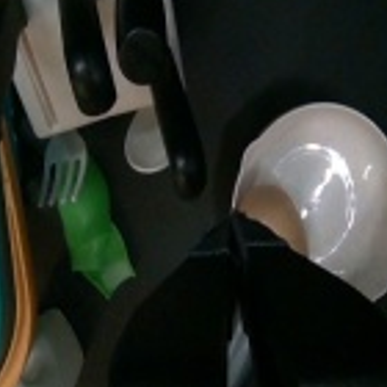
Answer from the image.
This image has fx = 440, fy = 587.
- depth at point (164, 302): 9 centimeters
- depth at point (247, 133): 29 centimeters
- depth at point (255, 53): 29 centimeters
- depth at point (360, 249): 29 centimeters
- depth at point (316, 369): 7 centimeters
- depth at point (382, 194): 28 centimeters
